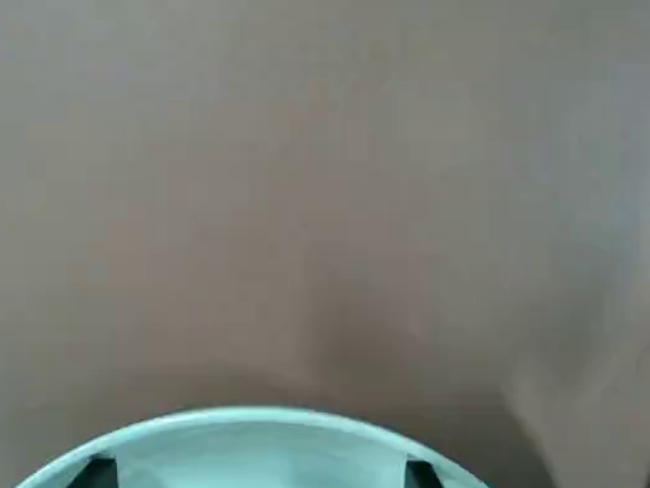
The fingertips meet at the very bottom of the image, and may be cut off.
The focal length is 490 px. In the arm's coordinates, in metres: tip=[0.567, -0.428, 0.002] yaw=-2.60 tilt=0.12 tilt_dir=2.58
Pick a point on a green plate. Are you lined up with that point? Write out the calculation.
Green plate: pixel (263, 458)
Going straight down, the gripper lands at: (264, 467)
Offset right in the picture ≈ -0.001 m
Offset up in the picture ≈ 0.005 m
Picture right, in the arm's axes = (cos(yaw), sin(yaw)) = (cos(-2.60), sin(-2.60)) = (-0.857, -0.516)
Picture up, in the arm's axes = (-sin(yaw), cos(yaw)) = (0.516, -0.857)
Move = offset right · picture right + offset up · picture up = -0.001 · (-0.857, -0.516) + 0.005 · (0.516, -0.857) = (0.003, -0.004) m
Goal = tip + move = (0.567, -0.428) + (0.003, -0.004) = (0.570, -0.432) m
Distance to move = √(0.003² + (-0.004)²) = 0.005 m
Lined up (within 0.02 m)? 0.005 < 0.02, so yes
